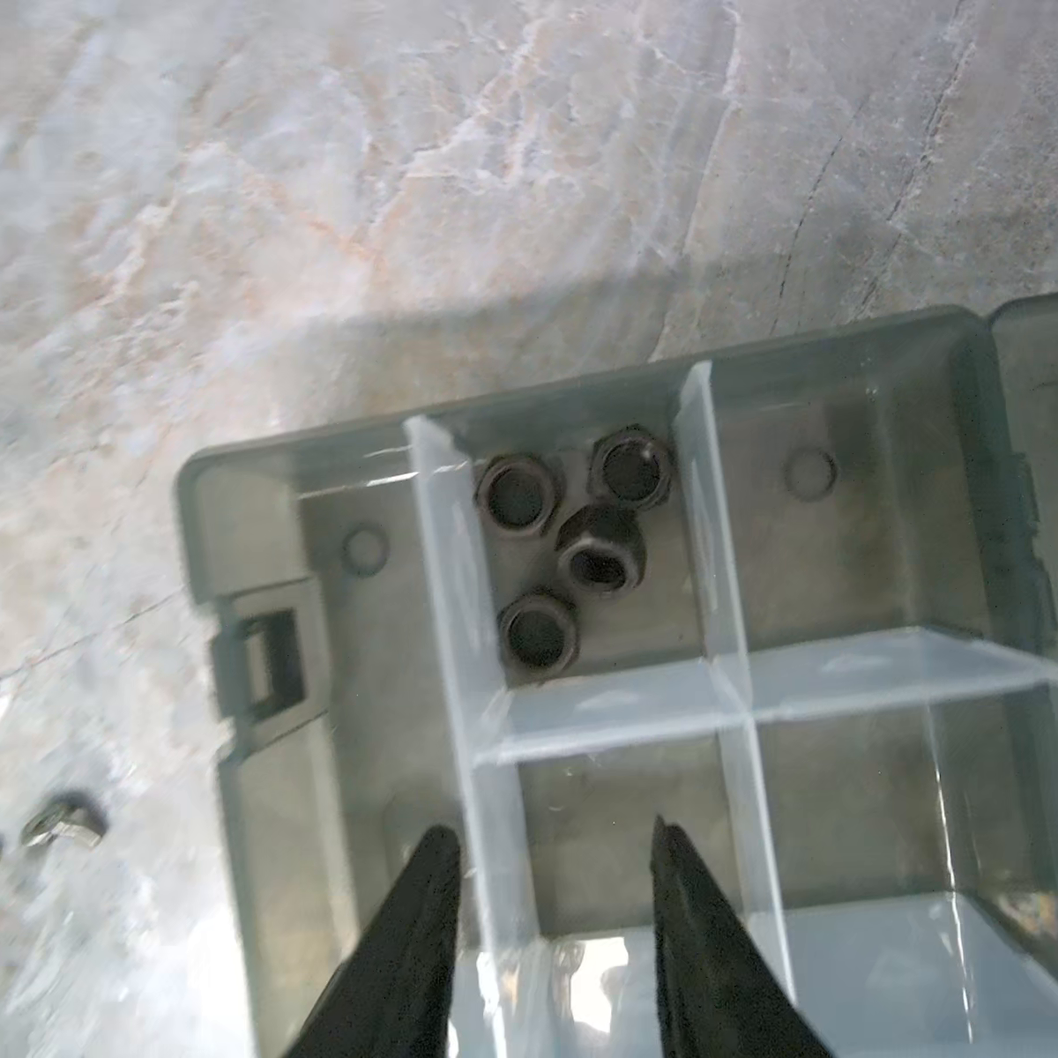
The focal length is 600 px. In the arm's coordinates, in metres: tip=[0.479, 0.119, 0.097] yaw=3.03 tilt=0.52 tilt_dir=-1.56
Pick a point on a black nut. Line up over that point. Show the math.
Black nut: at (599, 541)
Where the gripper would land: (554, 714)
Error right in the picture ≈ 0.013 m
Error up in the picture ≈ 0.050 m
Picture right, in the arm's axes = (cos(yaw), sin(yaw)) = (cos(3.03), sin(3.03)) = (-0.994, 0.111)
Picture up, in the arm's axes = (-sin(yaw), cos(yaw)) = (-0.111, -0.994)
Move = error right × picture right + error up × picture up = 0.013 × (-0.994, 0.111) + 0.050 × (-0.111, -0.994) = (-0.018, -0.048) m
New position = tip + move = (0.479, 0.119) + (-0.018, -0.048) = (0.461, 0.071) m
Distance to move = √((-0.018)² + (-0.048)²) = 0.051 m
Lined up already (within 0.02 m)? 0.051 ≥ 0.02, so no
